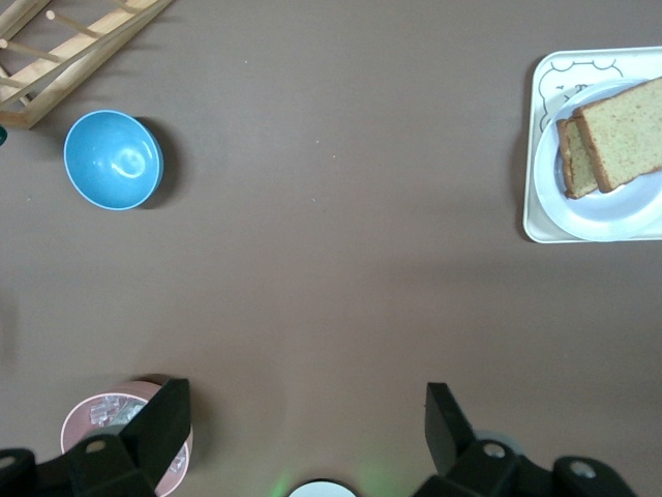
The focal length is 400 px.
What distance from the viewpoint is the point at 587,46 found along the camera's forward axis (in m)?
0.55

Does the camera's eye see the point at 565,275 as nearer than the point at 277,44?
No

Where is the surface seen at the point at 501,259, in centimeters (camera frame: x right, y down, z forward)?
(25.7, 1.0, 61.6)

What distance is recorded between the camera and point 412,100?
1.868ft

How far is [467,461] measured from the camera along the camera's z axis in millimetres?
102

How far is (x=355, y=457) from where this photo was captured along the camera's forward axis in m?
0.70

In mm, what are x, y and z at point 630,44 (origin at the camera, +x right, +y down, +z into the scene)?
(406, -286, 546)

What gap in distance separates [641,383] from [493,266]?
1.069 ft

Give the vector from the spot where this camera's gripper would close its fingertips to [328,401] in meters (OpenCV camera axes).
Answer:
(0.000, 0.189, 0.515)

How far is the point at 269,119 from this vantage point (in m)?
0.58

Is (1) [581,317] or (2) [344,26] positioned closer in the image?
(2) [344,26]

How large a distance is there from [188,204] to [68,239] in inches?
8.11

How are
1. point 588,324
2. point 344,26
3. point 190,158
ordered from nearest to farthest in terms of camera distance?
1. point 344,26
2. point 190,158
3. point 588,324

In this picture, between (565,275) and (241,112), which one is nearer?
(241,112)

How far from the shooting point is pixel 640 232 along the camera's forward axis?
59.9cm

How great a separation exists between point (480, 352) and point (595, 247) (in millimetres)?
238

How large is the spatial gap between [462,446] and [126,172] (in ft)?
2.04

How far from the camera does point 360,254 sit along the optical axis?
0.62 m

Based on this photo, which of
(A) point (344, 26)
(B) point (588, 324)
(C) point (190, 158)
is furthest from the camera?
(B) point (588, 324)

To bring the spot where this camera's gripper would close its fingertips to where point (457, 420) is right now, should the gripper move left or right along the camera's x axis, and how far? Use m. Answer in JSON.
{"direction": "right", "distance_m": 0.048}

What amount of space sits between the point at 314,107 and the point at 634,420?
73.2 centimetres

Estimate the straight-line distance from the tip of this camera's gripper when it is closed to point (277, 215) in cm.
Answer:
46.9

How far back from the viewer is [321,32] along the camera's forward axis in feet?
1.81

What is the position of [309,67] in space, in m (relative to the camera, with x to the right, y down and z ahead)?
(-0.035, -0.261, 0.564)

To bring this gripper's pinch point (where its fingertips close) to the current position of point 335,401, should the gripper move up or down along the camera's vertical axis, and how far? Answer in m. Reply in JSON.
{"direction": "down", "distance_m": 0.189}

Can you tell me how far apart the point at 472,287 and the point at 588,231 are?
0.622 feet

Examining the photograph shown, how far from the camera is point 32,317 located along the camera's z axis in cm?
66.1
